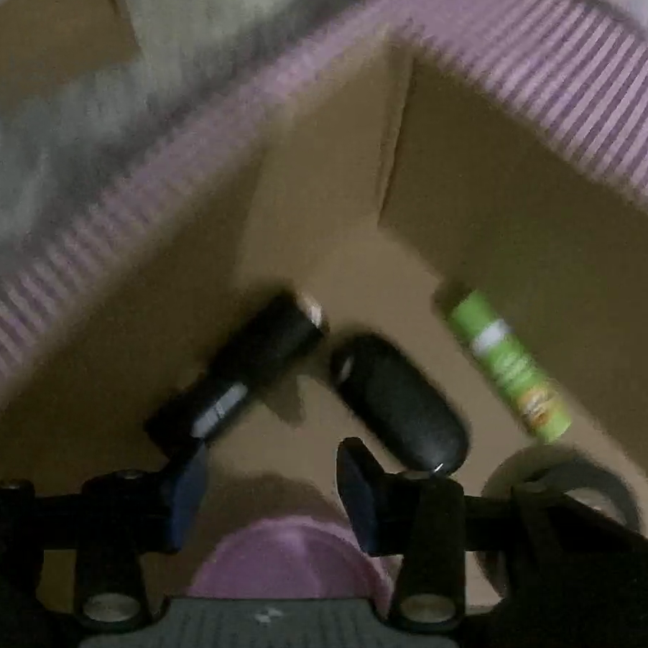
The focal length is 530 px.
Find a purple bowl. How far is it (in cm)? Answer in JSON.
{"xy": [292, 554], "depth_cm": 19.8}
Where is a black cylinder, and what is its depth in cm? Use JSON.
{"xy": [256, 360], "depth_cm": 20.7}
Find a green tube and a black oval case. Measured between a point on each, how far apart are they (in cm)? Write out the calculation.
Green tube: pixel (507, 363), depth ≈ 21.5 cm
Black oval case: pixel (396, 403), depth ≈ 20.3 cm
Offset in the image plane ≈ 5.6 cm
Depth offset = 21.5 − 20.3 = 1.2 cm
Distance = √(offset in the image plane² + depth offset²) = √(5.6² + 1.2²) = 5.7 cm
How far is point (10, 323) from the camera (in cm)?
25.9
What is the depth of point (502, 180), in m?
0.159
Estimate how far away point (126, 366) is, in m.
0.170
